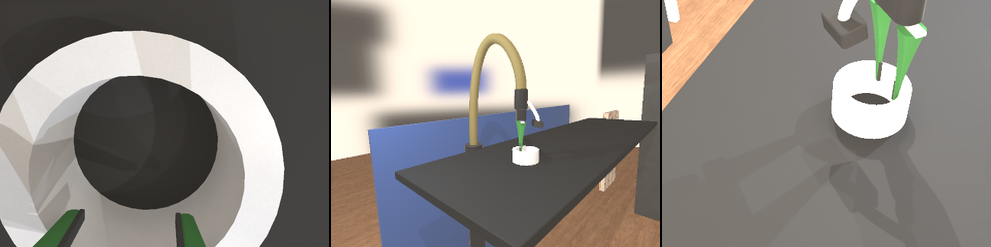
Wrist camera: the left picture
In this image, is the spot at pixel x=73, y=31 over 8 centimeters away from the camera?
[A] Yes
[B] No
A
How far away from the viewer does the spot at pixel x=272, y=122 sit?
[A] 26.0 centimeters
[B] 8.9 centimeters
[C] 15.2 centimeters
B
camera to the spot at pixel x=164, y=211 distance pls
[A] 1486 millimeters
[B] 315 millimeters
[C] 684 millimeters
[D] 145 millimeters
D
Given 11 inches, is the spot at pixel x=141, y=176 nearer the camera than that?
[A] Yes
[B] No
A
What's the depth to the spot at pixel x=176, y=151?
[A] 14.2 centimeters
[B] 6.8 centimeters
A
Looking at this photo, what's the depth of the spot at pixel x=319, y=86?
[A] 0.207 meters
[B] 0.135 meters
B
